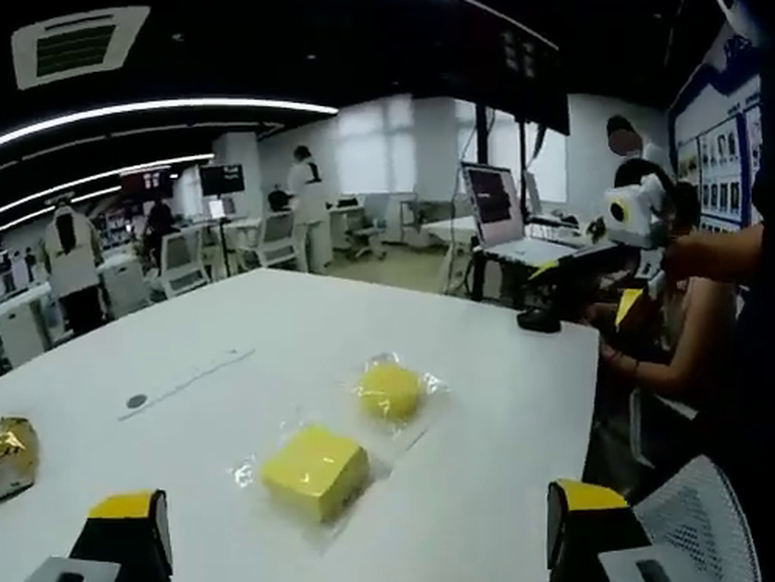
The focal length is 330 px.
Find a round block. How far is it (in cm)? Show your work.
Position in the image: (389, 389)
Edges: (360, 377), (419, 406)
Apparent size = √((419 − 360)² + (406 − 377)²) = 66 px
True size ≈ 8.4 cm
Distance = focal length × true size / apparent size = 330 × 8.4 / 66 = 42.0 cm
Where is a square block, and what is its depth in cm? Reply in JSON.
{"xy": [314, 473], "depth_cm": 28.4}
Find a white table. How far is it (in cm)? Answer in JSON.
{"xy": [477, 511], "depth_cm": 27.2}
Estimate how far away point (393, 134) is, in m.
4.46
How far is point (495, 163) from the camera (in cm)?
379.4
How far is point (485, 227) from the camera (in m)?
0.81
